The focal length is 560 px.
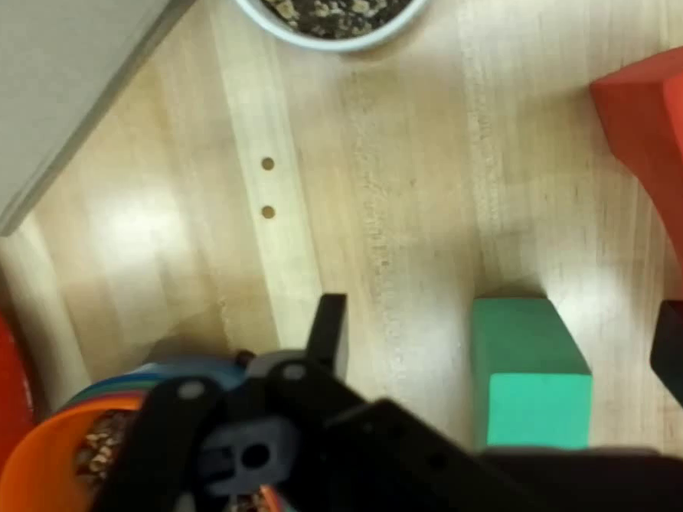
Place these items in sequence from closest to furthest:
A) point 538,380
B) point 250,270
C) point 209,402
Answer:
point 209,402 < point 538,380 < point 250,270

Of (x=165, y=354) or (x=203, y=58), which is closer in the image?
(x=203, y=58)

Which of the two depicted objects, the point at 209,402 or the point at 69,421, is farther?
the point at 69,421

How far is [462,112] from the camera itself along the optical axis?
0.24 m

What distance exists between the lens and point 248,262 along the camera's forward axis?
27.8 cm

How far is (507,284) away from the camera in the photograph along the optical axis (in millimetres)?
261

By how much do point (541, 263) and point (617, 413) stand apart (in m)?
0.09

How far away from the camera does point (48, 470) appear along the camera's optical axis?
267 mm

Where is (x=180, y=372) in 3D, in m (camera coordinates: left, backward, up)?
(0.068, -0.248, -0.050)

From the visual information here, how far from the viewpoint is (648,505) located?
0.260ft

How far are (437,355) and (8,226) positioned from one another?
0.703ft

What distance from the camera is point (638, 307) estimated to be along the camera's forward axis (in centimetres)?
25.5

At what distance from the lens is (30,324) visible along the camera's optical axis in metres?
0.31

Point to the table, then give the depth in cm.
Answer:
[384,173], 25.5 cm

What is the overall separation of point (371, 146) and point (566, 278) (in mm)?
110

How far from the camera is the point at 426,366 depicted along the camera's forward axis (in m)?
0.28

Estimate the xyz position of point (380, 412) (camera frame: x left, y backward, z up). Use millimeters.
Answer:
(-7, -93, -26)

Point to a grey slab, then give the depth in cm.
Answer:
[33, 81], 25.9 cm

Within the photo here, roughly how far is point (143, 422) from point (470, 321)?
195 mm
